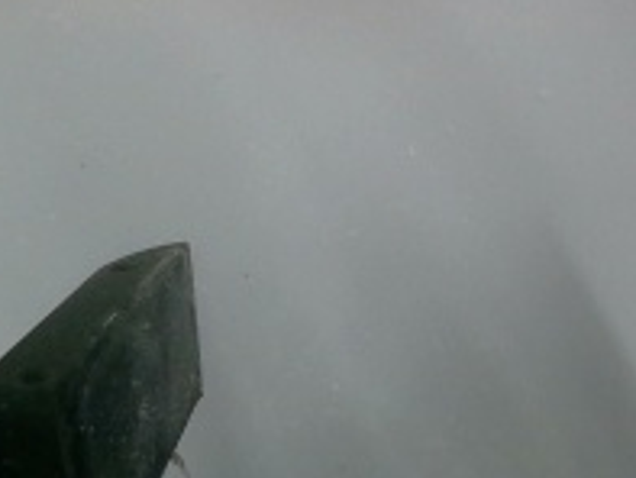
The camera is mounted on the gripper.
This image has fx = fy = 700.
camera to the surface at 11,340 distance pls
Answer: About 14.9 cm.
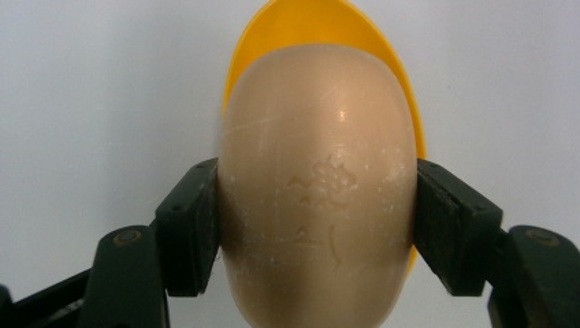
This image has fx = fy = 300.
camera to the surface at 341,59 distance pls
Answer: About 7.6 cm.
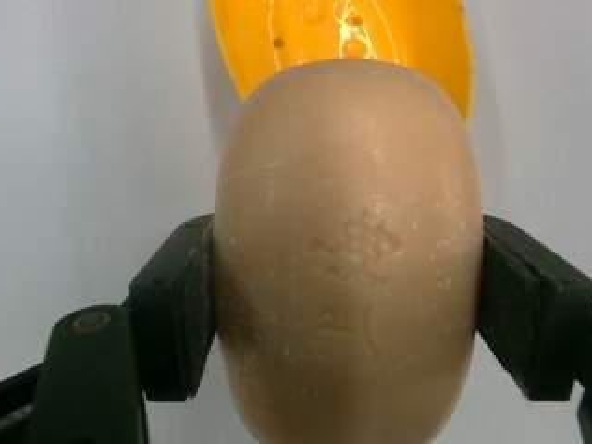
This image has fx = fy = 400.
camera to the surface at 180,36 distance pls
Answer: About 17.9 cm.
